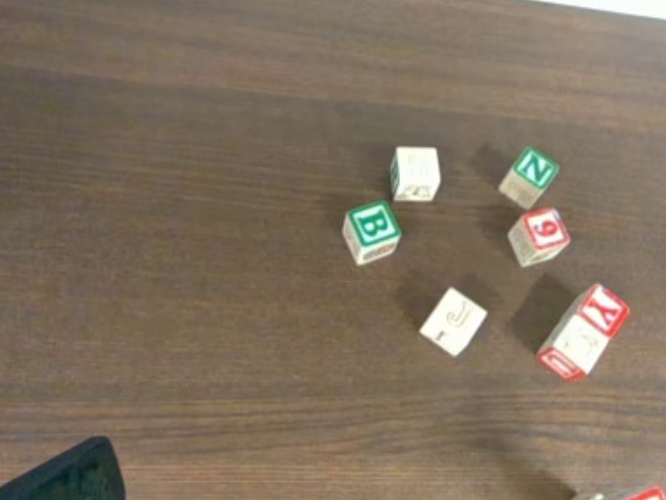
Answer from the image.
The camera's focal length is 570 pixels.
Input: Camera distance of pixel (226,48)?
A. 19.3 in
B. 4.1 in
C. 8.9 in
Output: A
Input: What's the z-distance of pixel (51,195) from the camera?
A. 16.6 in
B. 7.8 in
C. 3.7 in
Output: A
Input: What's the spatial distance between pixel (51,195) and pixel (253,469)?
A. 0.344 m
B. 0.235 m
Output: B
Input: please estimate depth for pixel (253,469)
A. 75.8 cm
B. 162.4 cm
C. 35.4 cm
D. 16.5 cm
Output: C
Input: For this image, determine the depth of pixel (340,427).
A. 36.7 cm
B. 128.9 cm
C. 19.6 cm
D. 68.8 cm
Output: A
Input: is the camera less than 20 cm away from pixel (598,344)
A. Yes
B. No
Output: B
